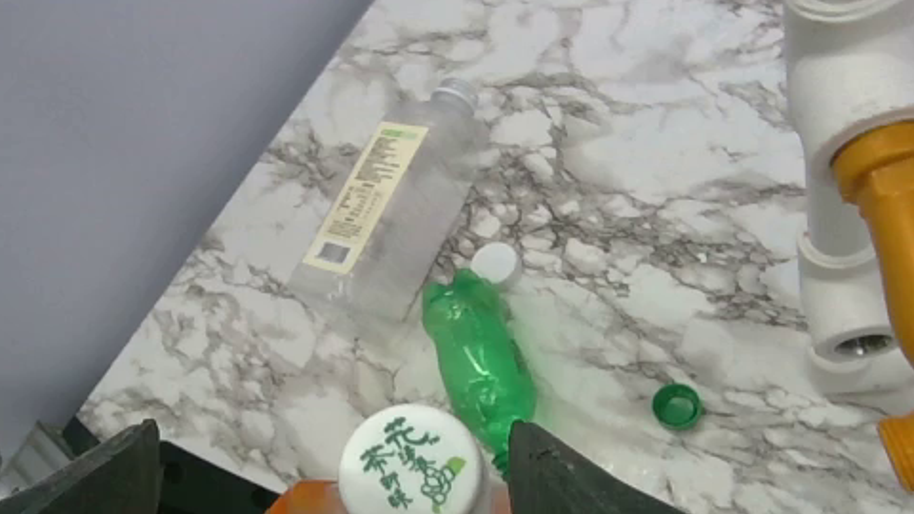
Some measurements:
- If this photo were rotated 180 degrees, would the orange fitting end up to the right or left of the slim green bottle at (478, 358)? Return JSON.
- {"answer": "left"}
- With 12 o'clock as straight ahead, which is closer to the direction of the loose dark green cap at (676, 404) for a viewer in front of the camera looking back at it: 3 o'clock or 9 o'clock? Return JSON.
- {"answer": "9 o'clock"}
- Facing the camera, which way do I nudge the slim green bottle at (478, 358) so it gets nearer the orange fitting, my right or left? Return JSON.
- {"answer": "left"}
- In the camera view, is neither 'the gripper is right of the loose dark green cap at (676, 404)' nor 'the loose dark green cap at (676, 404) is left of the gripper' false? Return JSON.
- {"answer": "no"}
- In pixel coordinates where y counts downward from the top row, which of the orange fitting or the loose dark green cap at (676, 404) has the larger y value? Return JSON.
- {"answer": "the loose dark green cap"}
